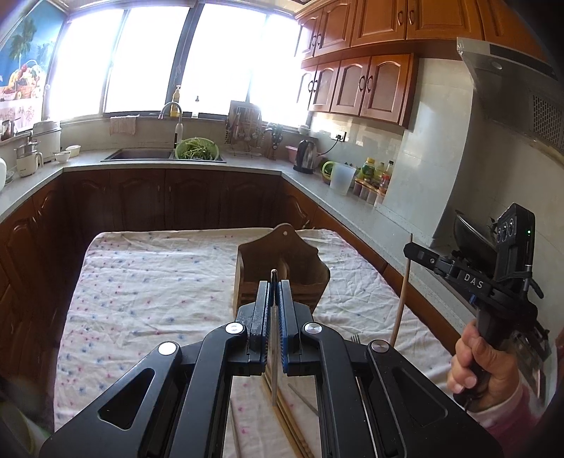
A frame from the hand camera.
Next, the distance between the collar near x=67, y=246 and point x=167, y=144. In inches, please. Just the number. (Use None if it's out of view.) None
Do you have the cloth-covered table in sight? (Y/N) Y.
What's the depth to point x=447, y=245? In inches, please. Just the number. 30.8
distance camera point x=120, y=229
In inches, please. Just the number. 44.8
